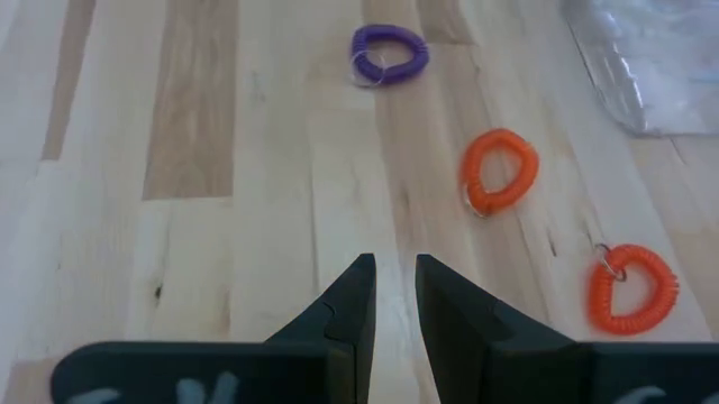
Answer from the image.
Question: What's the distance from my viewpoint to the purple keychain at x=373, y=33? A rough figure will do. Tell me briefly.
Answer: The purple keychain at x=373, y=33 sits 0.25 meters from the camera.

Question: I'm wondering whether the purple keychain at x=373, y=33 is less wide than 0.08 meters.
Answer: yes

